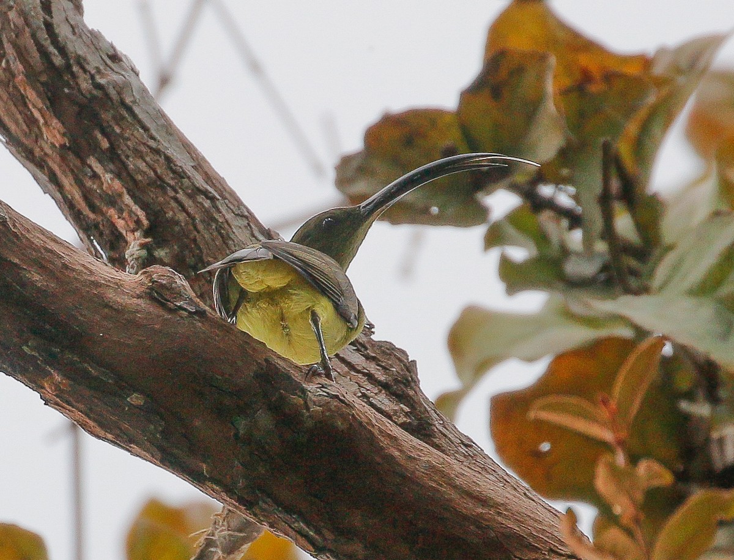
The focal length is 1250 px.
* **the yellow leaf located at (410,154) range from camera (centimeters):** 38.9
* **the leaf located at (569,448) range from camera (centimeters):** 36.8
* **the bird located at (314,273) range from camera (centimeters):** 30.3
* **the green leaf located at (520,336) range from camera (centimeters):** 40.0
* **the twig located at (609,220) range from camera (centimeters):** 38.7
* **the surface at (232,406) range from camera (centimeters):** 27.9
